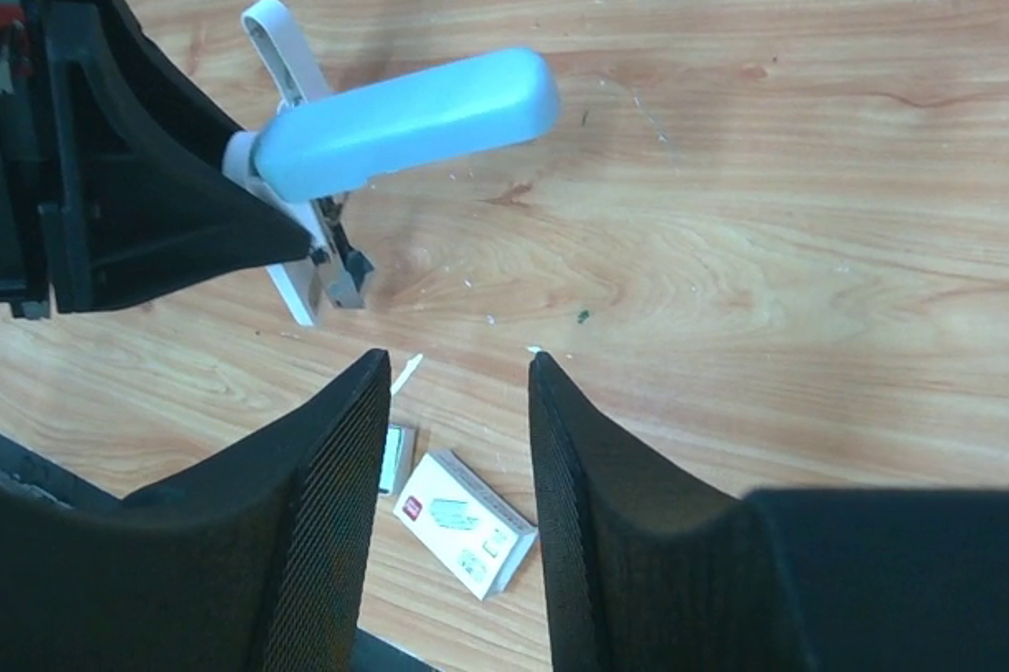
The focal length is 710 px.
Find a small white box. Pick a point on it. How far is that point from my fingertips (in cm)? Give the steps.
Where the fingertips would meet: pixel (457, 365), depth: about 14.9 cm
Small white box: pixel (459, 519), depth: about 28.2 cm
Ahead = object depth - fingertip depth = 28.2 - 14.9 = 13.3 cm
Right of the fingertips: about -0.4 cm
Down from the fingertips: about 7.9 cm
Distance = sqrt(ahead^2 + right^2 + down^2) = sqrt(13.3^2 + (-0.4)^2 + 7.9^2) = 15.5 cm
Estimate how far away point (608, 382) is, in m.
0.28
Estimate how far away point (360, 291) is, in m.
0.31
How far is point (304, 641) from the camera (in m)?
0.08
